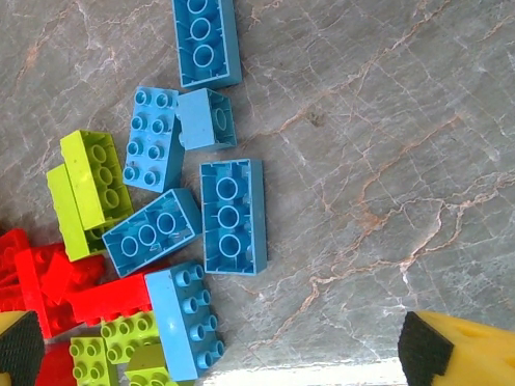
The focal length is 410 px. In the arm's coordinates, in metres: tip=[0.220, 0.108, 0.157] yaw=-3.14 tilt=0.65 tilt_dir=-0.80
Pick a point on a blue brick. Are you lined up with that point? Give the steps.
Blue brick: pixel (204, 9)
Going straight down, the gripper lands at: (343, 241)
Gap right in the image ≈ -0.074 m
Gap up in the image ≈ 0.131 m
Image right, in the arm's axes = (cos(yaw), sin(yaw)) = (cos(-3.14), sin(-3.14)) = (-1.000, -0.002)
Image up, in the arm's axes = (-sin(yaw), cos(yaw)) = (0.002, -1.000)
Move = gap right · image right + gap up · image up = -0.074 · (-1.000, -0.002) + 0.131 · (0.002, -1.000) = (0.074, -0.131) m
New position = tip + move = (0.220, 0.108) + (0.074, -0.131) = (0.294, -0.023) m
Distance to move = √(0.074² + (-0.131)²) = 0.150 m
Lined up (within 0.02 m)? 0.150 ≥ 0.02, so no
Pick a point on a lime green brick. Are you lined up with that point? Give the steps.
Lime green brick: pixel (147, 375)
Going straight down, the gripper lands at: (343, 241)
Gap right in the image ≈ -0.109 m
Gap up in the image ≈ -0.085 m
Image right, in the arm's axes = (cos(yaw), sin(yaw)) = (cos(-3.14), sin(-3.14)) = (-1.000, -0.002)
Image up, in the arm's axes = (-sin(yaw), cos(yaw)) = (0.002, -1.000)
Move = gap right · image right + gap up · image up = -0.109 · (-1.000, -0.002) + (-0.085) · (0.002, -1.000) = (0.109, 0.085) m
New position = tip + move = (0.220, 0.108) + (0.109, 0.085) = (0.329, 0.193) m
Distance to move = √(0.109² + 0.085²) = 0.138 m
Lined up (within 0.02 m)? 0.138 ≥ 0.02, so no
